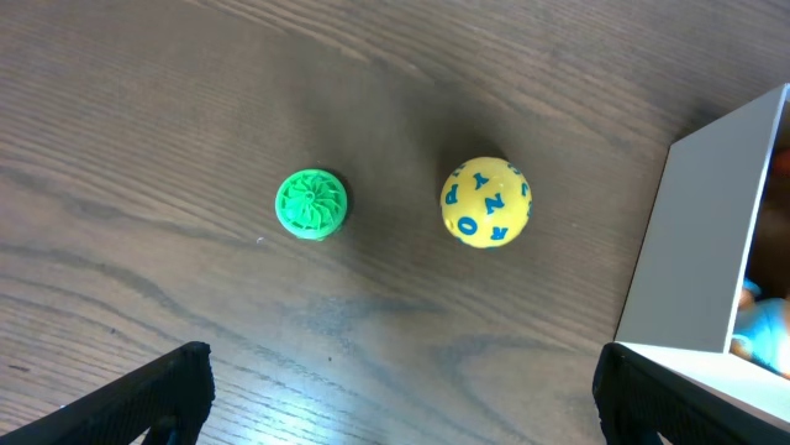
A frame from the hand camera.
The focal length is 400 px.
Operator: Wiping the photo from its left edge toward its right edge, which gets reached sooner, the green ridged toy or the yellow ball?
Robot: the green ridged toy
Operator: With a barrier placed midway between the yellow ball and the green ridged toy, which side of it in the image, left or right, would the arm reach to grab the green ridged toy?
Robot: left
